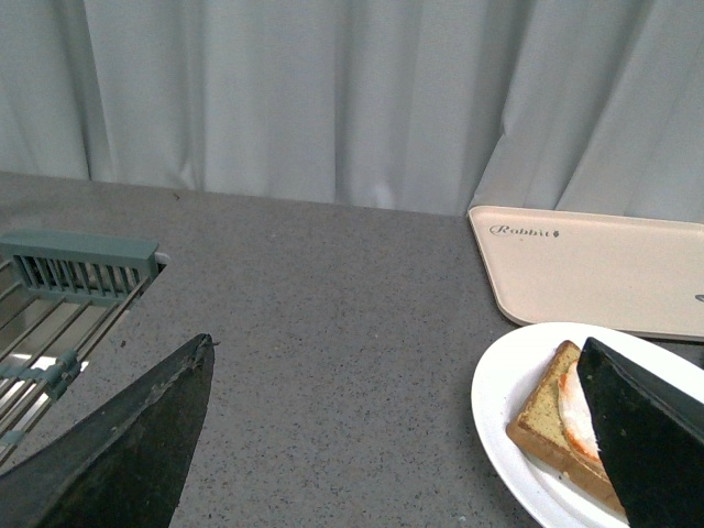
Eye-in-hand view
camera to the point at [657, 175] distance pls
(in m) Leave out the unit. 0.626
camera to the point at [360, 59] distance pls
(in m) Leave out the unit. 0.566
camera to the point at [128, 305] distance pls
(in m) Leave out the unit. 0.527
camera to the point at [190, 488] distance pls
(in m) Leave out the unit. 0.296
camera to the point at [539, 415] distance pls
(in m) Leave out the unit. 0.320
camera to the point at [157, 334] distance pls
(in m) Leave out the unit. 0.423
